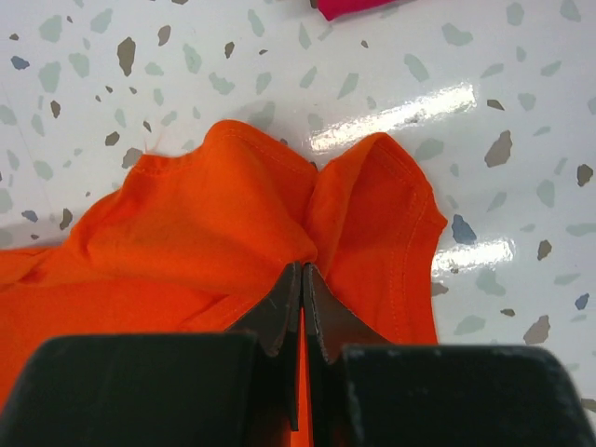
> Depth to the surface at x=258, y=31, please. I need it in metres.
~0.233 metres
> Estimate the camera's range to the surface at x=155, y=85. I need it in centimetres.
~25.4 centimetres
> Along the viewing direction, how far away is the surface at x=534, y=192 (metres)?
~0.219 metres
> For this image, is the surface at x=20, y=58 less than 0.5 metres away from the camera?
Yes
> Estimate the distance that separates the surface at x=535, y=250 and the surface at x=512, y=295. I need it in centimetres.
~3.2 centimetres
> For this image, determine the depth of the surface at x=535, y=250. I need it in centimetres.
~22.5 centimetres
